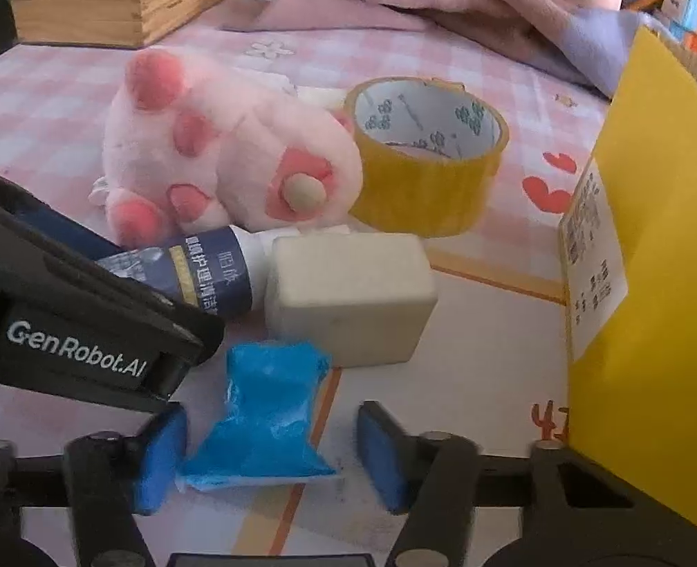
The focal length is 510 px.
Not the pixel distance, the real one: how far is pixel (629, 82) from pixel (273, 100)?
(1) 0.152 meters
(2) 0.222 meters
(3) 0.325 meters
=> (1)
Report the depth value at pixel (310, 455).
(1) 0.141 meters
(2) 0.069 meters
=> (1)
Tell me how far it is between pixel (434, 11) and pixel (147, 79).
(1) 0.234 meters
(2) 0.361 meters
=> (2)
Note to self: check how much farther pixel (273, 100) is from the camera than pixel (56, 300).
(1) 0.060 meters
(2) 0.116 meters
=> (2)
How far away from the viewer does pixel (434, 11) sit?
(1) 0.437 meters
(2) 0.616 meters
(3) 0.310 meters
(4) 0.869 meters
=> (1)
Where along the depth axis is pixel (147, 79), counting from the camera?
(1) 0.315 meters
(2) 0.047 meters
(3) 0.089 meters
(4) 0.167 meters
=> (4)
